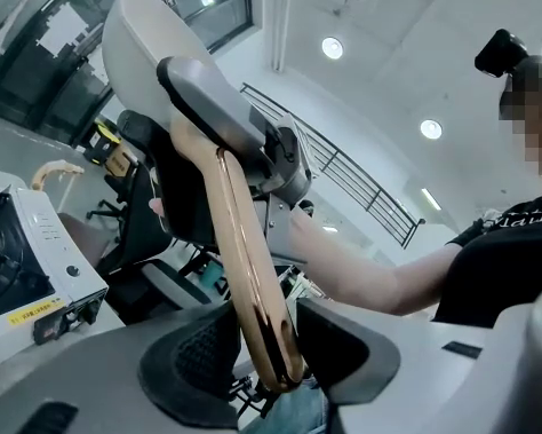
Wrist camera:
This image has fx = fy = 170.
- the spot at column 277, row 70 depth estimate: 13.2 feet
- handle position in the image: column 248, row 277
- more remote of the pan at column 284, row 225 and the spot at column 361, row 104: no pan in this image
